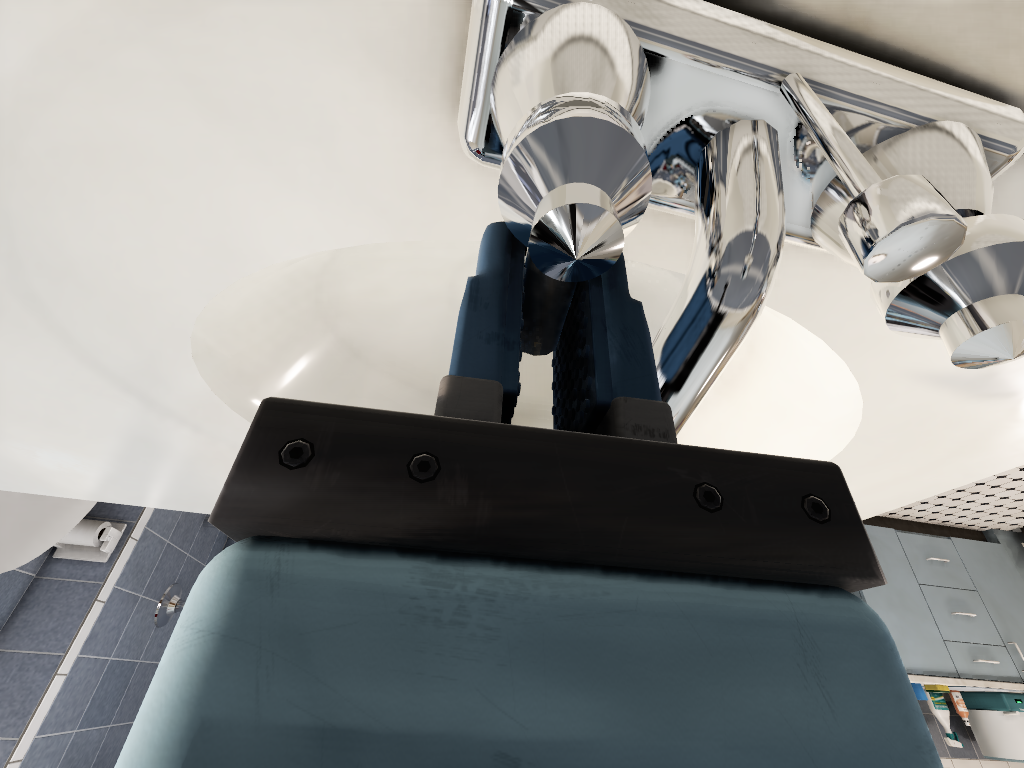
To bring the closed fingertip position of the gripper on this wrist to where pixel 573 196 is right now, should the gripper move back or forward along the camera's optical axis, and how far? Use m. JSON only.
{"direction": "back", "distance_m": 0.050}

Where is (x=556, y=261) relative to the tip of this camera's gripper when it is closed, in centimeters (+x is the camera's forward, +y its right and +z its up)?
(-4.4, 0.0, -0.6)

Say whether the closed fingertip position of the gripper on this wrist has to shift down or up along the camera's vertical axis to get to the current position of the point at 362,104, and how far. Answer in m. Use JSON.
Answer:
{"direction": "up", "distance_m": 0.059}

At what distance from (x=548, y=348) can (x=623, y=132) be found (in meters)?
0.056

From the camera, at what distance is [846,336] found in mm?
214

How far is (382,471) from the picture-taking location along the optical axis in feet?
0.204

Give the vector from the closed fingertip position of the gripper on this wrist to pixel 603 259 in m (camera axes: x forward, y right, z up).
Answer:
(-0.043, 0.009, -0.005)

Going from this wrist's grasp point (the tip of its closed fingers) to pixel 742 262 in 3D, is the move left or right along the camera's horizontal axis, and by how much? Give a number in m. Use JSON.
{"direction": "right", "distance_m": 0.049}

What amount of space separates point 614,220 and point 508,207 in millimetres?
25

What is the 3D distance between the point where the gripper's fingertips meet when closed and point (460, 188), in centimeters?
6.0

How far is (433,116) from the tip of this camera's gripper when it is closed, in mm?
67

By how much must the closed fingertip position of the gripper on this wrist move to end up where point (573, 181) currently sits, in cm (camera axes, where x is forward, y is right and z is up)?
(-4.6, 0.3, 0.9)

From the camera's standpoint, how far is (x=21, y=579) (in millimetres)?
1365

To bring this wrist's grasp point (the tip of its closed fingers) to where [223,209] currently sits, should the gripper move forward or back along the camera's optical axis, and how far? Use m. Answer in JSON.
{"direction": "forward", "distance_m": 0.045}

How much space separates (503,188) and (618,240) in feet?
0.089

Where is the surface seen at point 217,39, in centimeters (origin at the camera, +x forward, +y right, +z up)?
(12.6, -8.4, 9.8)

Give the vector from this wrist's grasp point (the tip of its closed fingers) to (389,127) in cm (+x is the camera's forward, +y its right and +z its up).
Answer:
(1.6, -4.9, 5.5)

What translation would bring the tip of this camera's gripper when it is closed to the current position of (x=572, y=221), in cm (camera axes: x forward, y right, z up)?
(-5.0, 0.2, 0.0)

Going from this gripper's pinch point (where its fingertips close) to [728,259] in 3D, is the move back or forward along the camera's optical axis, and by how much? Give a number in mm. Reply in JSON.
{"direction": "back", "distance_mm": 17}

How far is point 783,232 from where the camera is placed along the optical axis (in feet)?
0.368
